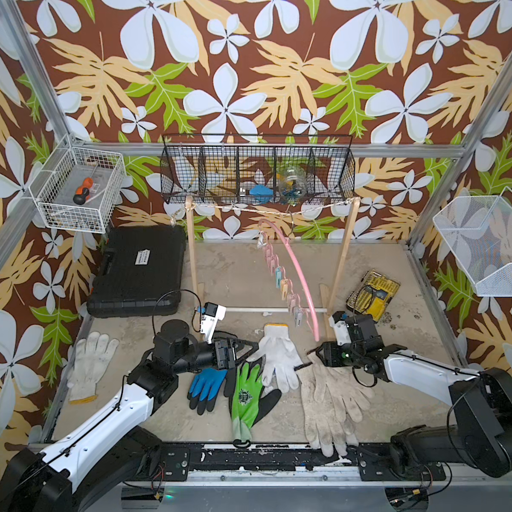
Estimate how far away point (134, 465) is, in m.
0.62
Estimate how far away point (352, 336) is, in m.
0.76
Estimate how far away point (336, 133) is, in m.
0.93
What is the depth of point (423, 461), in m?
0.61
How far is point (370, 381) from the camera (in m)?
0.89
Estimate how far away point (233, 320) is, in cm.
101.3
